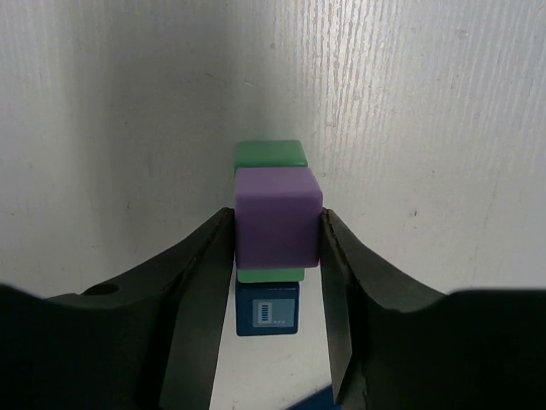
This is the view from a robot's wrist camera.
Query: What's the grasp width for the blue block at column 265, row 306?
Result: Roughly 2.9 cm.
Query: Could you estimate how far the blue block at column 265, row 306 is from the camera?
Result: Roughly 18.3 cm.
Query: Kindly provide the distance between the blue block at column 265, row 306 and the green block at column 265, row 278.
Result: Roughly 1.5 cm.
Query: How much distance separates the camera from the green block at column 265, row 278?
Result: Roughly 17.9 cm.
